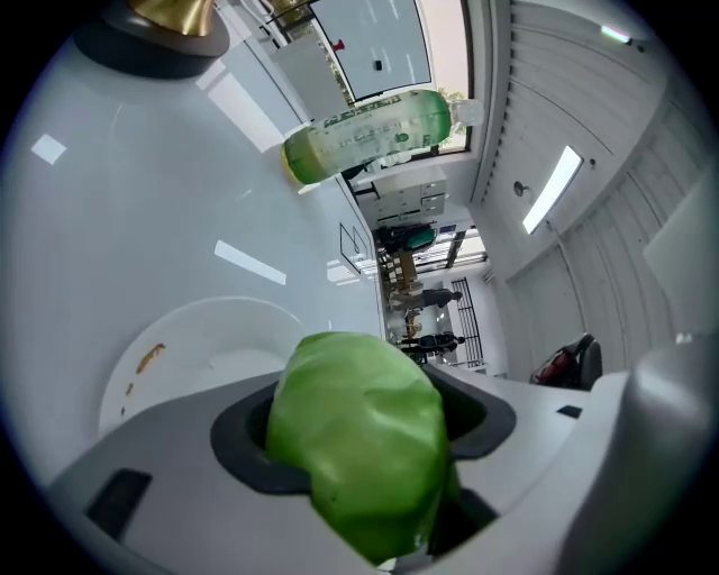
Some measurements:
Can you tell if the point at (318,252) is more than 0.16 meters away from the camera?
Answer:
yes
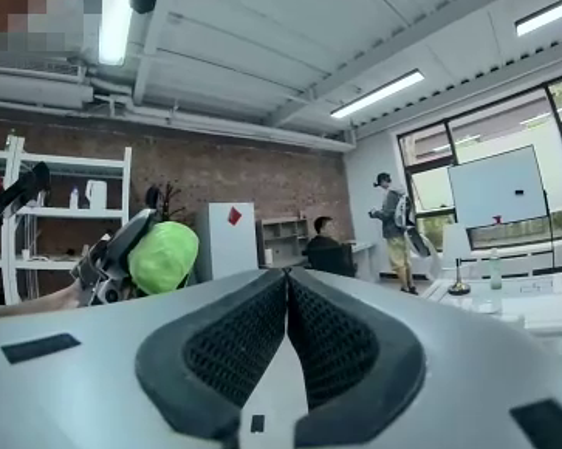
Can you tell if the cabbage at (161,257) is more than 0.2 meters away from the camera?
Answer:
yes
